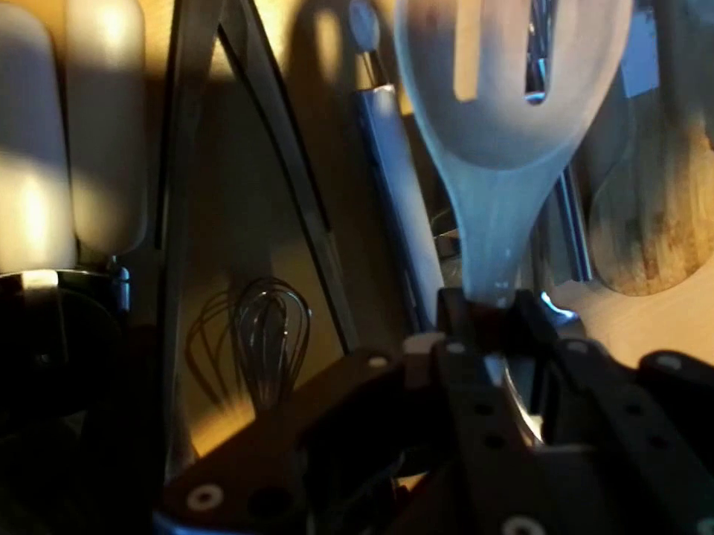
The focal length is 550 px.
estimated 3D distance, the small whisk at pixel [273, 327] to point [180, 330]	1.8in
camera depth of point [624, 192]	12.4in
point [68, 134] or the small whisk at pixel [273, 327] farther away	The small whisk at pixel [273, 327]
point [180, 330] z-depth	10.8in
